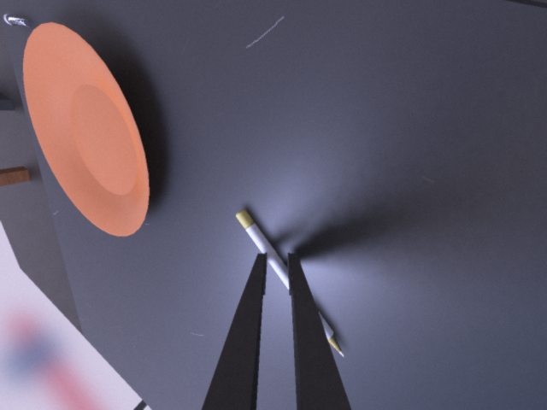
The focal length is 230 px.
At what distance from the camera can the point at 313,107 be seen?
13.0cm

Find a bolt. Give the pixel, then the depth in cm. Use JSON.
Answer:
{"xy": [14, 20], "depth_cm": 23.1}

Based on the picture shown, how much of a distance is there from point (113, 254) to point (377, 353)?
0.354 meters

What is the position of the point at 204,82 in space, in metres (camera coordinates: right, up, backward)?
(-0.048, 0.085, -0.158)

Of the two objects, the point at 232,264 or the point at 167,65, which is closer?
the point at 167,65

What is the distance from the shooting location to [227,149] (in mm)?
168

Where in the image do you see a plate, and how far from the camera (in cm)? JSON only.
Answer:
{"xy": [85, 129], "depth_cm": 24.4}

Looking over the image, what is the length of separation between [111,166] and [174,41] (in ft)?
0.506

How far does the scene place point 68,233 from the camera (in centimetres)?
39.0

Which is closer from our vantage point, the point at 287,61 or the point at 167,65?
the point at 287,61

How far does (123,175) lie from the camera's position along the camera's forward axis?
24.0 centimetres

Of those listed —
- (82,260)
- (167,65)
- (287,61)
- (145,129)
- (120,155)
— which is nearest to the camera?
(287,61)

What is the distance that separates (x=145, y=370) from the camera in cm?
44.8

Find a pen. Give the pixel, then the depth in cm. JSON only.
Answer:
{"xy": [277, 263], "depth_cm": 17.4}

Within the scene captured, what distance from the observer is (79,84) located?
221 millimetres

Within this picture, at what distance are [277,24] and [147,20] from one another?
0.106m

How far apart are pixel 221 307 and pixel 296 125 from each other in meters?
0.202

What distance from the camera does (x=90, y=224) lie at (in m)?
0.334

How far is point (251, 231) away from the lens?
174mm

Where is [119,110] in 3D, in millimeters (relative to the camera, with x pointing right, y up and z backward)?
(-140, 86, -206)
